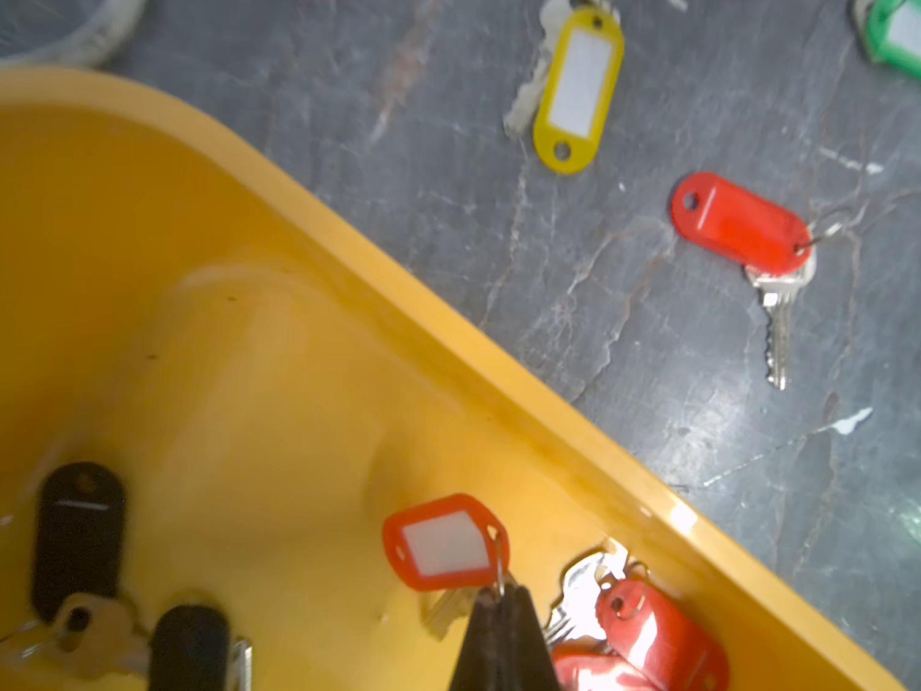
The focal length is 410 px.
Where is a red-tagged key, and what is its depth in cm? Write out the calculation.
Location: (445, 542)
Endpoints: (442, 498), (449, 589)
Apparent size = √((449 − 442)² + (589 − 498)²) = 91 px
Actual size ≈ 2.5 cm
Depth = focal length × actual size ÷ apparent size = 410 × 2.5 ÷ 91 = 11.3 cm
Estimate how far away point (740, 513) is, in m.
0.145
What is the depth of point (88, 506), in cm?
12.2
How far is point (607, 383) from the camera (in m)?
0.140
